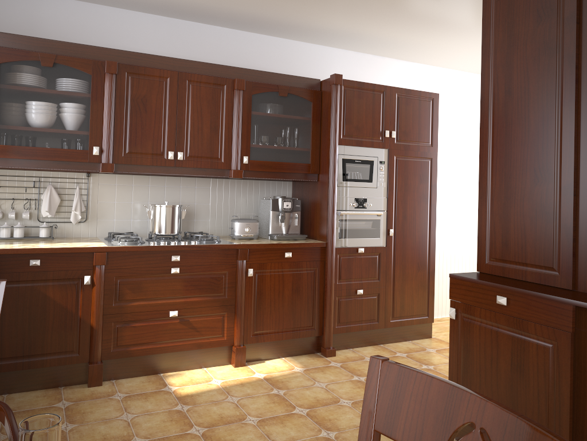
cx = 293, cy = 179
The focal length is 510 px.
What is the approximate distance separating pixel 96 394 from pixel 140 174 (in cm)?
141

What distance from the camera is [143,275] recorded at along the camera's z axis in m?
3.12

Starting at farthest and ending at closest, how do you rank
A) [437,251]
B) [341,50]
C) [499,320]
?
[437,251]
[341,50]
[499,320]

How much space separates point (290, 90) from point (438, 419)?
10.7ft

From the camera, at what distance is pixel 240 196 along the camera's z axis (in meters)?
4.03

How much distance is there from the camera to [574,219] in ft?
6.80

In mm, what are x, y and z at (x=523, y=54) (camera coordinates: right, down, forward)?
(1051, -573, 2314)

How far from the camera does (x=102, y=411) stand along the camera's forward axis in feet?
8.63

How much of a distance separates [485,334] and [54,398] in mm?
2281

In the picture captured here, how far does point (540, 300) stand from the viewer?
2.00 m

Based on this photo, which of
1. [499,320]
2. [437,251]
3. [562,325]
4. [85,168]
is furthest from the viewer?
[437,251]

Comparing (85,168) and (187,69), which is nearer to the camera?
(85,168)

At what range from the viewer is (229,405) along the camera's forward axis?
275 centimetres

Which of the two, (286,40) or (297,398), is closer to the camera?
(297,398)

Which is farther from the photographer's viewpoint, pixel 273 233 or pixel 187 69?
pixel 273 233

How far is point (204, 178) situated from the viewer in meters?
3.90

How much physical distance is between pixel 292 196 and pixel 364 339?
49.8 inches

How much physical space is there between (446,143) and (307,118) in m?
1.87

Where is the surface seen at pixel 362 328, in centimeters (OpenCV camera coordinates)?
(52, 112, 385)

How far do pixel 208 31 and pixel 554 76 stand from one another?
8.52 feet

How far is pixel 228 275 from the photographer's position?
337cm

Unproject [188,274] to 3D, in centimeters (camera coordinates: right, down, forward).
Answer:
(-68, 61, 326)

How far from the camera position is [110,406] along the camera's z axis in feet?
8.84
